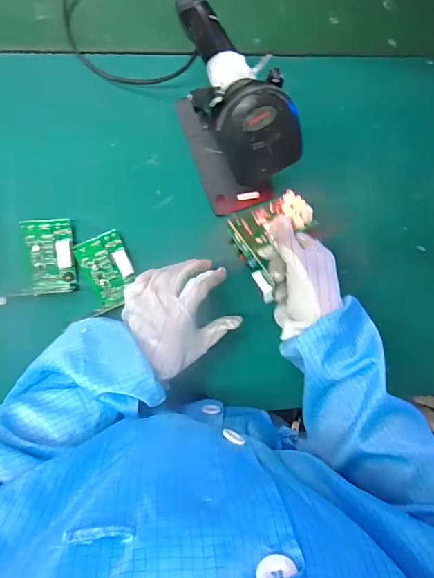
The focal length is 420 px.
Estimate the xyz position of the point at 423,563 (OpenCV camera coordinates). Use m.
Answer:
(0.122, 0.161, 0.251)

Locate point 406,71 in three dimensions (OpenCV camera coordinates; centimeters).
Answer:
(24.7, -28.4, 52.5)

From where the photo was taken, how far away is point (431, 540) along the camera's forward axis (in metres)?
0.257

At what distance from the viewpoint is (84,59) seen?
19.74 inches

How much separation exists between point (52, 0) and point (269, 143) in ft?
1.159

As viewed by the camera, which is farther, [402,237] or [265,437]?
[402,237]

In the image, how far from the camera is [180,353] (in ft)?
1.350

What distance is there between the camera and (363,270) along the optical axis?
0.553 metres

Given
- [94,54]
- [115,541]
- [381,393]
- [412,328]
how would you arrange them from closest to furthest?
[115,541], [381,393], [94,54], [412,328]

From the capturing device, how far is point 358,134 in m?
0.524

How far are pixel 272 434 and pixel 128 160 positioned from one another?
14.32 inches

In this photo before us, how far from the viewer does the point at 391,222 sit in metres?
0.550

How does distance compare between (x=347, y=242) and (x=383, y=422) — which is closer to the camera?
(x=383, y=422)

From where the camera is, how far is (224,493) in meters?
0.260

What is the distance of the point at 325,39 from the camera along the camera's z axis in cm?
53.0

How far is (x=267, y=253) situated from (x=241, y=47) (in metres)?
0.284

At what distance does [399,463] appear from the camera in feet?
1.174

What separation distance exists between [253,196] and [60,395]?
310 millimetres

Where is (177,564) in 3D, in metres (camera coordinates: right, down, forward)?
(-0.018, 0.130, 0.206)

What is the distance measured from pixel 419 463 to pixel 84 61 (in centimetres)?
55.7

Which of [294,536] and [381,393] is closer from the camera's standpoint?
[294,536]

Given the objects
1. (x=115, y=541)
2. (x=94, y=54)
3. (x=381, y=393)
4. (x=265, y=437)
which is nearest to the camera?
(x=115, y=541)

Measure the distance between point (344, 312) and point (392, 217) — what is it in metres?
0.239
